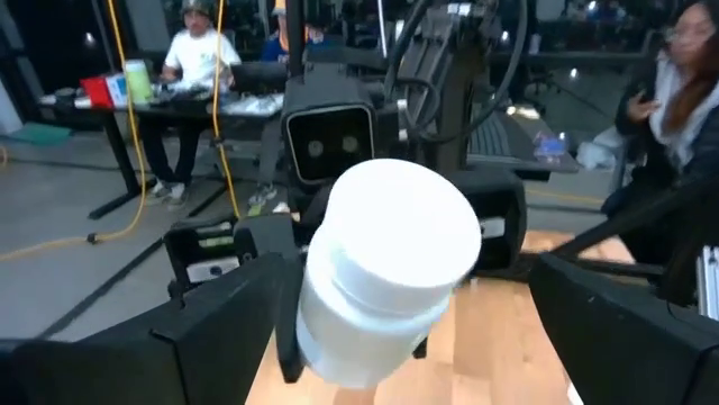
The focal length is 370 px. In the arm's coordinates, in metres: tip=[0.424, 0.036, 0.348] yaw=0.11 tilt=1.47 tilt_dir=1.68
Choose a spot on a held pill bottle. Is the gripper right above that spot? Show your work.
Held pill bottle: pixel (382, 270)
Spot straight below the gripper: (396, 269)
Gap right in the picture ≈ -0.006 m
Gap up in the picture ≈ -0.028 m
Picture right, in the arm's axes = (cos(yaw), sin(yaw)) = (cos(0.11), sin(0.11)) = (0.994, 0.110)
Picture up, in the arm's axes = (-sin(yaw), cos(yaw)) = (-0.110, 0.994)
Move = gap right × picture right + gap up × picture up = -0.006 × (0.994, 0.110) + (-0.028) × (-0.110, 0.994) = (-0.003, -0.028) m
New position = tip + move = (0.424, 0.036) + (-0.003, -0.028) = (0.421, 0.008) m
Distance to move = √((-0.003)² + (-0.028)²) = 0.028 m
Lined up (within 0.02 m)? 0.028 ≥ 0.02, so no
